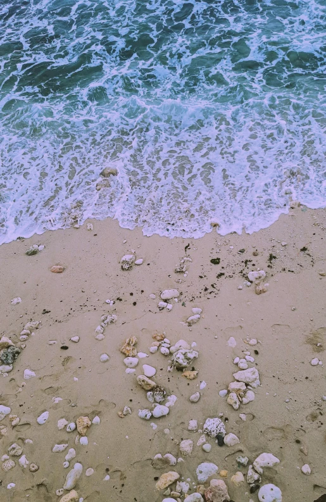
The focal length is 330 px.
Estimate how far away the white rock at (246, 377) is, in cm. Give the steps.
Endpoints: (233, 377), (259, 377)
Real span: about 32.7 cm
Span in pixels = 259 - 233 = 26 px
Depth = focal length * real span / span in pixels = 330 * 32.7 / 26 = 415.0 cm
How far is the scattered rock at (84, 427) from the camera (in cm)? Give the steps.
Endpoints: (83, 416), (83, 436)
Real span: about 23.8 cm
Span in pixels = 436 - 416 = 20 px
Depth = focal length * real span / span in pixels = 330 * 23.8 / 20 = 392.7 cm
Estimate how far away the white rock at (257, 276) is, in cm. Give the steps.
Endpoints: (247, 277), (266, 275)
Real span: about 30.2 cm
Span in pixels = sqrt((266 - 247)^2 + (277 - 275)^2) = 19 px
Depth = focal length * real span / span in pixels = 330 * 30.2 / 19 = 524.5 cm
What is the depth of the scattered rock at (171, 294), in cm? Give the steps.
Endpoints: (160, 296), (179, 293)
Real span: about 30.9 cm
Span in pixels = sqrt((179 - 160)^2 + (296 - 293)^2) = 19 px
Depth = focal length * real span / span in pixels = 330 * 30.9 / 19 = 536.7 cm
